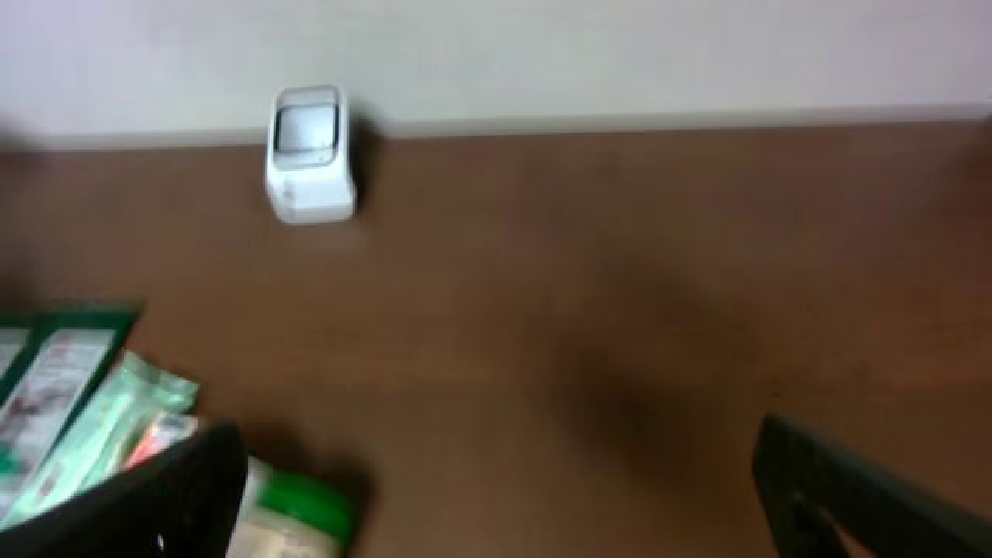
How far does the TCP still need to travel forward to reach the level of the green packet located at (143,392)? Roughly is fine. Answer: Estimated 11 inches.
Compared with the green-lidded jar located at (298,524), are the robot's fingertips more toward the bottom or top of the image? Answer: The robot's fingertips are closer to the top edge than the green-lidded jar located at (298,524).
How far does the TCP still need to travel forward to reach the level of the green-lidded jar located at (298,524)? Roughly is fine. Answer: Estimated 6 inches.
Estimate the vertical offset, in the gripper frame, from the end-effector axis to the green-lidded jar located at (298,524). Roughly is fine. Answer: The gripper should go 8 inches down.
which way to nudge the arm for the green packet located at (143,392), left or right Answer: Going by the photo, left.
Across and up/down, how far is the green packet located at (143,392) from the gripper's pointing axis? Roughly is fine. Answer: Go 12 inches left and 8 inches down.
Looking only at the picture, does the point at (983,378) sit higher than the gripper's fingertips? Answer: Yes.
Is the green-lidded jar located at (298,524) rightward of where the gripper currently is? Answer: No
